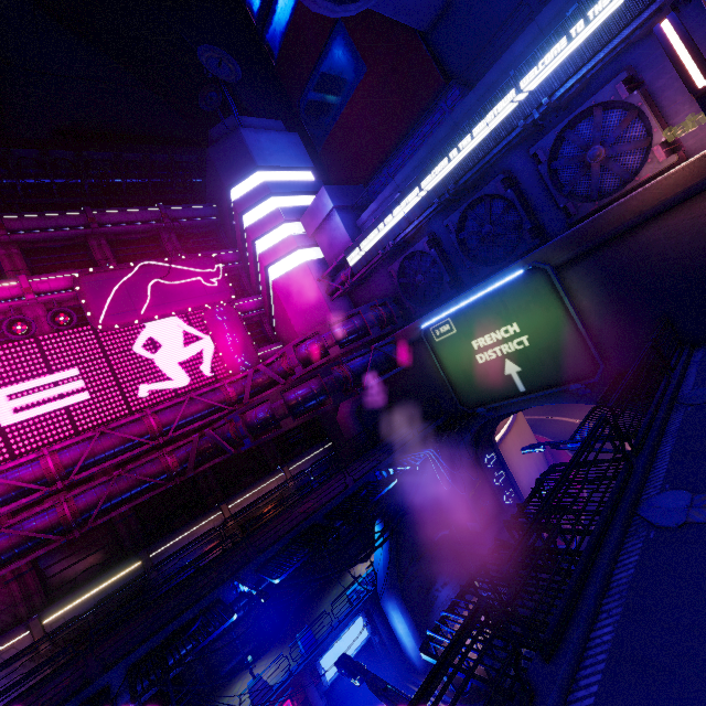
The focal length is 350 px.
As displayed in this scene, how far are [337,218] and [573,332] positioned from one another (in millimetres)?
18014

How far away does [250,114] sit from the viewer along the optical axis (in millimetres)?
37281

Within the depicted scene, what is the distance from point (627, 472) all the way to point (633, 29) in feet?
49.1

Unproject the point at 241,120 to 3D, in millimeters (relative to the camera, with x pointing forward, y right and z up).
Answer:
(30594, -9704, 20125)

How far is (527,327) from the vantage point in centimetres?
1617

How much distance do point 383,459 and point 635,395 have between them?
1105 centimetres

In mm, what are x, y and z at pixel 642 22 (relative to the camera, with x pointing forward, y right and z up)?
(11984, 9831, 11217)

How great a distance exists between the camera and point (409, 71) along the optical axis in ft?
85.8

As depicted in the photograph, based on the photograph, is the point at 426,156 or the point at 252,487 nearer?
the point at 426,156

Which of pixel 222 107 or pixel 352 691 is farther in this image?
pixel 222 107

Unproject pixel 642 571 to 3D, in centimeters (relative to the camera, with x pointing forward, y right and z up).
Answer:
(520, 427, -323)

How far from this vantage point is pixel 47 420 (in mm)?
20094

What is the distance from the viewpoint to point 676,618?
438 cm

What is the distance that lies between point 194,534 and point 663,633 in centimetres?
2457

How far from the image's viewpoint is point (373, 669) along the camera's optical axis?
21.8 meters

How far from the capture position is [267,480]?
26328mm

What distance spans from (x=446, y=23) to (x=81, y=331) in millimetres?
31710

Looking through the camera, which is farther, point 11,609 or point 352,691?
point 352,691

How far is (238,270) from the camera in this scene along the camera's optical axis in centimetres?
3173

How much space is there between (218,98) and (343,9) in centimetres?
1841

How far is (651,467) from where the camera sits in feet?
24.3

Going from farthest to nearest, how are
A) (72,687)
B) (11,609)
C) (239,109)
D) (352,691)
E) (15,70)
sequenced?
(15,70) > (239,109) > (352,691) > (11,609) > (72,687)

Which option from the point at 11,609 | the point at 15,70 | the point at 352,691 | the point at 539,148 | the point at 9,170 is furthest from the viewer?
the point at 15,70
